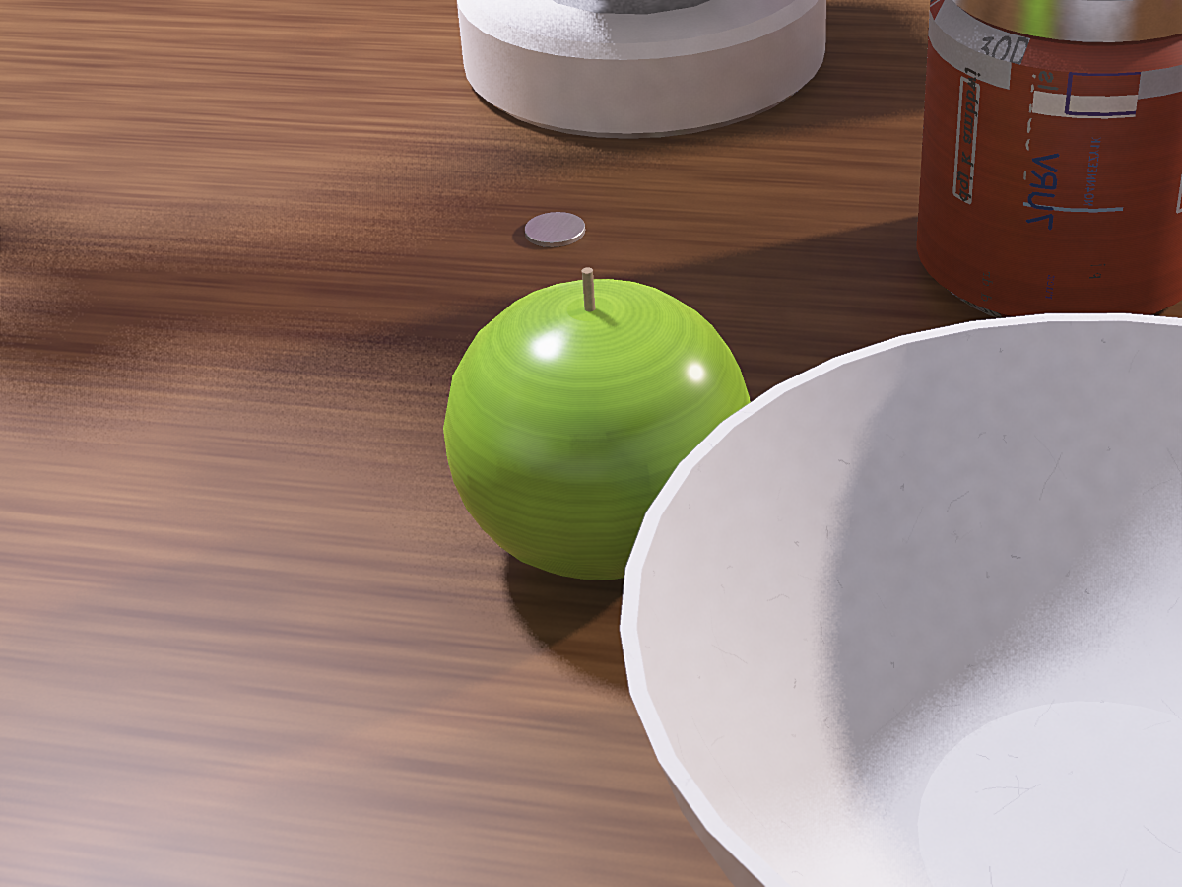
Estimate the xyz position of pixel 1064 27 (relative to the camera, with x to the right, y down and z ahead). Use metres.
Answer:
(0.120, -0.106, 0.464)

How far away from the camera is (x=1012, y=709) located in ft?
1.294

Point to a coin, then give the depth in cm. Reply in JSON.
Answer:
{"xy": [555, 230], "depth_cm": 57.7}

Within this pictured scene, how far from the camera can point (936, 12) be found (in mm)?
499

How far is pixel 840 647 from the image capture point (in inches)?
15.43

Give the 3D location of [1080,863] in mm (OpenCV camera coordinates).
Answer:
(96, 83, 360)

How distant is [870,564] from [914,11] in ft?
1.188

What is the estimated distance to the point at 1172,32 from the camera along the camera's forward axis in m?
0.464

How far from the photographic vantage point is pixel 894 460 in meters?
0.404

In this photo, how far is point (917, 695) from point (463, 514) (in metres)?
0.131

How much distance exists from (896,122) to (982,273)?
5.12 inches

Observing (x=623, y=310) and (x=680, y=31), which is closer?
(x=623, y=310)

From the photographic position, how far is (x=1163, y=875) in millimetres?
356

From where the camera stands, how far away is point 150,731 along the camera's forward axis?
41.0 cm

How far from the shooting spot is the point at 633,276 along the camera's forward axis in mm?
556

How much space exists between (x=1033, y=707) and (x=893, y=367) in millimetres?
79

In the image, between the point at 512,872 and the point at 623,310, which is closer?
the point at 512,872

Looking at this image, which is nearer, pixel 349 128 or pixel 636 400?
pixel 636 400
